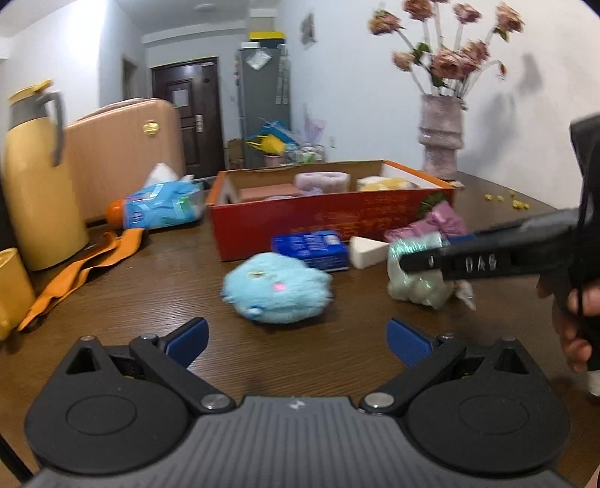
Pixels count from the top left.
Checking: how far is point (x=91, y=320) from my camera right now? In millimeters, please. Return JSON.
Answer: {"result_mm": 226}
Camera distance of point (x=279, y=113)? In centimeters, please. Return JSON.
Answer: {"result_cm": 286.3}
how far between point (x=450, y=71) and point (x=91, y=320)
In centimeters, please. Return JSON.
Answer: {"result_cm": 74.7}
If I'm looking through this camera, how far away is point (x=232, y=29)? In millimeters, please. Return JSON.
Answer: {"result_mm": 3403}
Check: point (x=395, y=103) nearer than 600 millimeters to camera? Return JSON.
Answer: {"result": false}
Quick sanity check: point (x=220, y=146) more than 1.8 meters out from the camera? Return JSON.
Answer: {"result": true}
